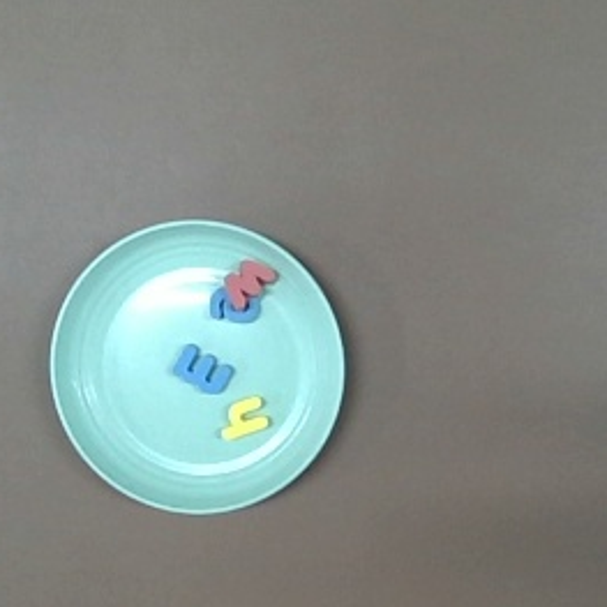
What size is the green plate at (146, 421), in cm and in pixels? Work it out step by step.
Physical size ≈ 20.0 cm
Opposite edges: (197, 220), (197, 513)
Size in the image = 513 - 220 = 293 px
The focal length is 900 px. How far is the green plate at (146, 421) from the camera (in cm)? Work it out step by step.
Distance from the camera = focal length · physical size / size in the image = 900 · 20.0 / 293 = 61.4 cm
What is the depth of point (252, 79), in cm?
60.9
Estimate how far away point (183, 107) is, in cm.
61.1
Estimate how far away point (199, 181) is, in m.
0.617
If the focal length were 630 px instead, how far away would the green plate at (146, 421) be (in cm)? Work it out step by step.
Distance from the camera = focal length · physical size / size in the image = 630 · 20.0 / 293 = 43.0 cm
